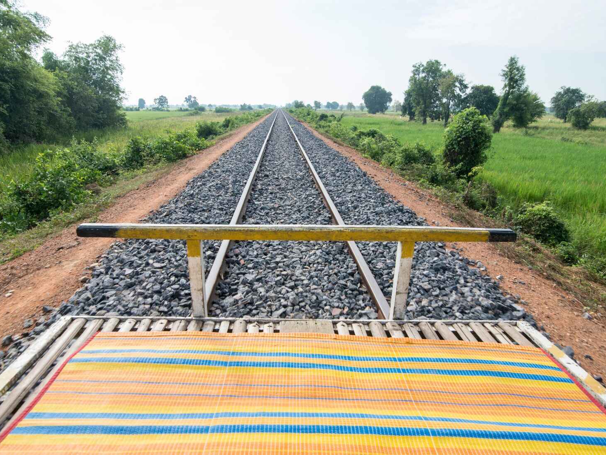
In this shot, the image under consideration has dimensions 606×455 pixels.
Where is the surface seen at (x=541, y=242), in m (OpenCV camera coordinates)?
(4.45, 0.28, 6.20)

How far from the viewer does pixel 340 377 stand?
1954 millimetres

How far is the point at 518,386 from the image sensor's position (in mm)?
1927

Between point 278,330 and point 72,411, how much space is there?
1.30m

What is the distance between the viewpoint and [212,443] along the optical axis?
149 cm

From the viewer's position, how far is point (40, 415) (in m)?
1.62

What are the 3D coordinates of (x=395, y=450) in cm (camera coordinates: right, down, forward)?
(42, 102, 151)

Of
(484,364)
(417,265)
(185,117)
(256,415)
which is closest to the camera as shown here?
(256,415)

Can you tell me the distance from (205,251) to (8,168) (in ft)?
35.6

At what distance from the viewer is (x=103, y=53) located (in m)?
27.3

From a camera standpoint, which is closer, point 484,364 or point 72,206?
point 484,364

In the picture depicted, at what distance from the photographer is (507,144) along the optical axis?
2027 cm

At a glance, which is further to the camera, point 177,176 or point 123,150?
point 123,150

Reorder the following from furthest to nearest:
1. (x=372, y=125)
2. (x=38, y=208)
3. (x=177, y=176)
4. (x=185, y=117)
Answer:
(x=185, y=117) → (x=372, y=125) → (x=177, y=176) → (x=38, y=208)

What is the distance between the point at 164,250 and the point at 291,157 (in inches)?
333

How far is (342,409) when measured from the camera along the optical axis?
68.2 inches

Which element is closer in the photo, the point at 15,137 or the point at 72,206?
the point at 72,206

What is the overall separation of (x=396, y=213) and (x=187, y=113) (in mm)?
74891

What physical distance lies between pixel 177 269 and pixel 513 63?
44314 millimetres

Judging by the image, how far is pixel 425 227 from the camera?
92.6 inches

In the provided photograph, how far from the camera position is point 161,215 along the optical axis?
18.9ft

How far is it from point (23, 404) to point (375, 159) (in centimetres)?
1354

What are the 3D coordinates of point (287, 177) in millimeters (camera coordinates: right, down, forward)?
(-428, -1330, 8768)
